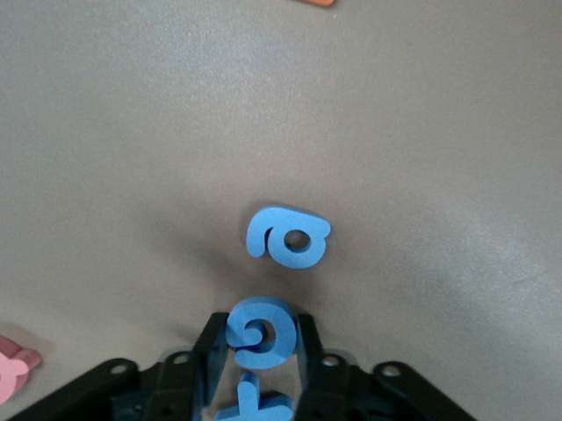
The estimated distance from the surface at (108,390) to the surface at (360,302) is 10 cm.
Out of the surface at (121,354) and the surface at (456,73), closest to the camera is the surface at (456,73).
The held blue letter at (260,333) is farther from the camera than the surface at (108,390) by 5 cm.
The loose blue letter at (288,237) is at a depth of 15 cm.
As the crow flies, the loose blue letter at (288,237) to the held blue letter at (260,333) is 4 cm.
The surface at (360,302) lies at roughly 15 cm from the camera.
